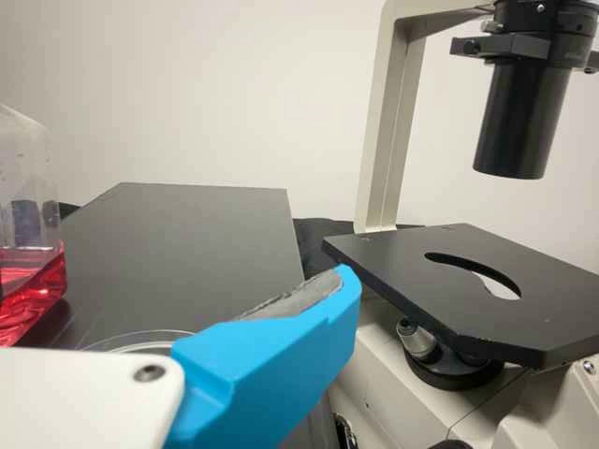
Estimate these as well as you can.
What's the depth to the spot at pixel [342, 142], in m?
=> Roughly 1.088 m from the viewpoint.
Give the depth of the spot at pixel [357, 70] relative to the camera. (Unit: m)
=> It's about 1.034 m away.
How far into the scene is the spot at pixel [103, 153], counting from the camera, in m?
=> Estimated at 1.093 m.
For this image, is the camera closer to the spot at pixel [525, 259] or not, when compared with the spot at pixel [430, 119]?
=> Yes.
